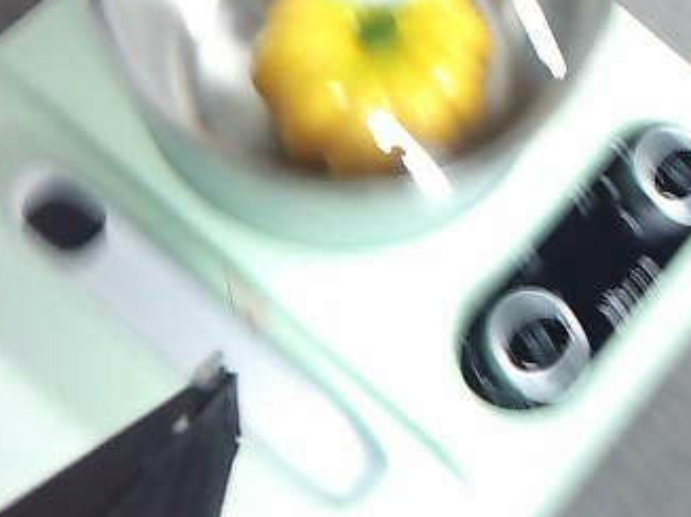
How far does the camera sit from the point at x=613, y=342?
[A] 0.164m
[B] 0.347m
B
distance from the point at x=206, y=108 to the point at x=305, y=220?
[A] 0.015m
[B] 0.028m
[C] 0.053m
[D] 0.100m
C
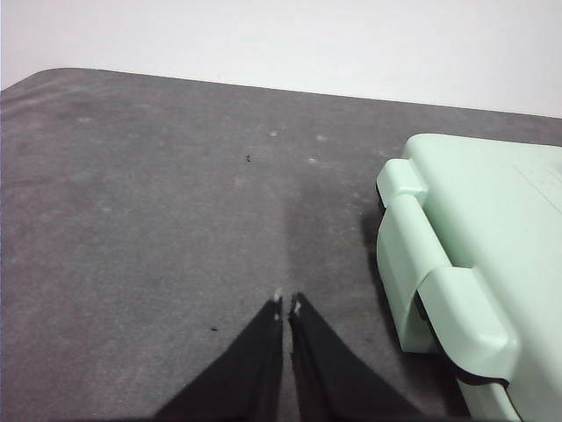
How far does the camera sit from the point at x=141, y=285?
[A] 0.275m
[B] 0.476m
A
distance from the point at x=78, y=23 to the point at x=335, y=84?
[A] 0.043m
[B] 0.195m
[C] 0.417m
[D] 0.092m
C
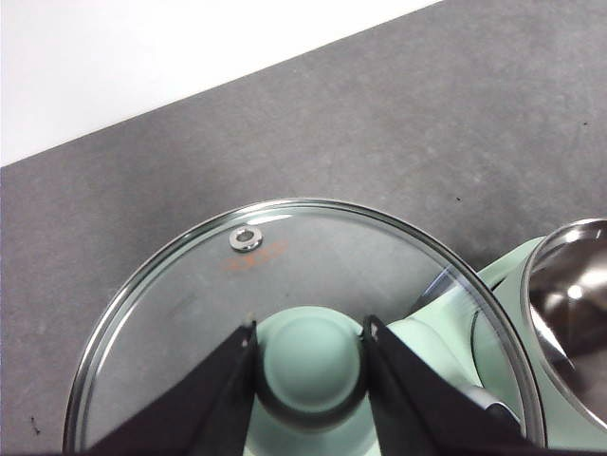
How far does the camera sit from the point at x=192, y=205?
[A] 2.061m
[B] 0.458m
[C] 4.373m
[D] 0.971m
B
distance from the point at x=318, y=154 to the point at x=345, y=400?
[A] 0.421m
[B] 0.732m
A
